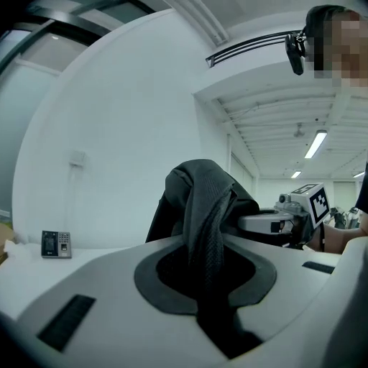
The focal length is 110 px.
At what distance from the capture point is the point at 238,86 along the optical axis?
974 millimetres

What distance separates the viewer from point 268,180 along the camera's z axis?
169.84 inches

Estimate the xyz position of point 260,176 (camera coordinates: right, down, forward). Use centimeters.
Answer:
(377.4, -38.3, 461.6)

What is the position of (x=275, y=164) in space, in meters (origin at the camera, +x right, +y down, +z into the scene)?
(3.472, -0.744, 3.233)

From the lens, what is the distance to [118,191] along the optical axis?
67.7 centimetres

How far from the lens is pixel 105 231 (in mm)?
600

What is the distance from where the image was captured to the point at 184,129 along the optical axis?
43.12 inches

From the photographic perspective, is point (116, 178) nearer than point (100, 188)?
No

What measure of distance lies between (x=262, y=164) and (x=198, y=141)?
3627mm

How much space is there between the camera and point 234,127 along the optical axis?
1975 mm

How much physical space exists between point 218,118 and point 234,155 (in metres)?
1.437

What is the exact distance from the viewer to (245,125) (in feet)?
6.045

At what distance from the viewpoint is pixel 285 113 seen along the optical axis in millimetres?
1163

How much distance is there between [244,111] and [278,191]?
175.01 inches

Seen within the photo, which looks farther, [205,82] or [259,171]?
[259,171]

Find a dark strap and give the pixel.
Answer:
(206, 236)

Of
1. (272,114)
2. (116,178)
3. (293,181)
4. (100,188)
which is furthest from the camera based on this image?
(293,181)

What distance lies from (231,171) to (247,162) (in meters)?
1.314
